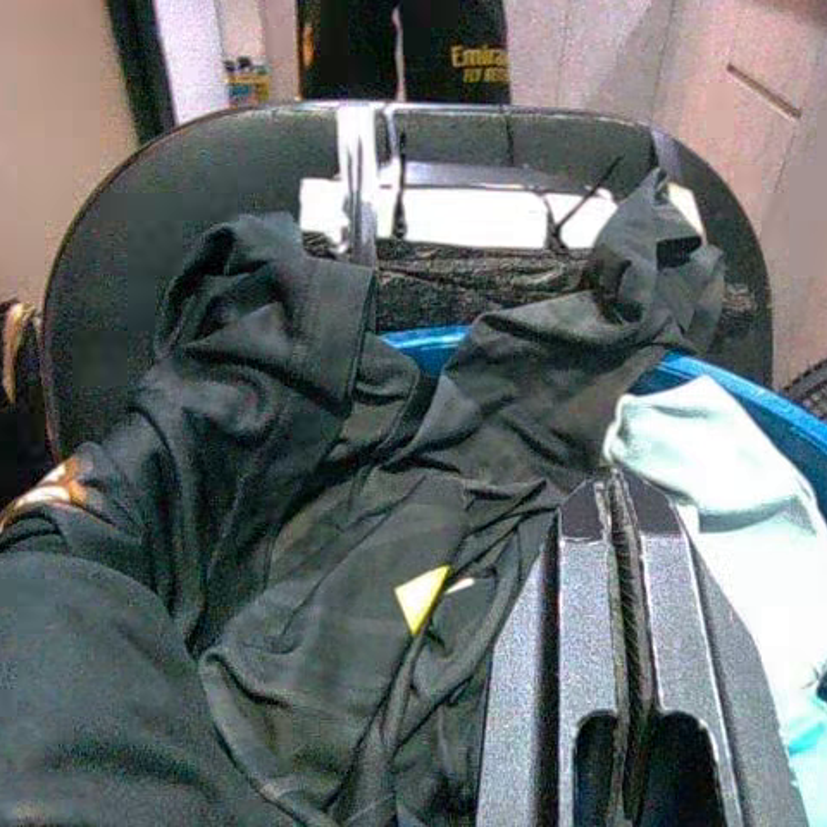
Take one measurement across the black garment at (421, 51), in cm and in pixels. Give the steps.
True span ~ 28.2 cm
Edge pixels: (300, 51), (505, 51)
Span in pixels = 505 - 300 = 205 px
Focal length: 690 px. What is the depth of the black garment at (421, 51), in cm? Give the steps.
Distance = focal length * true span / span in pixels = 690 * 28.2 / 205 = 94.9 cm
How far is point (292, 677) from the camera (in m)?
0.217
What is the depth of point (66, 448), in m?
0.335
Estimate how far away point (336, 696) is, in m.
0.224
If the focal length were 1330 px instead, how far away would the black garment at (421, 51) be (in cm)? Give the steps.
Distance = focal length * true span / span in pixels = 1330 * 28.2 / 205 = 183.0 cm
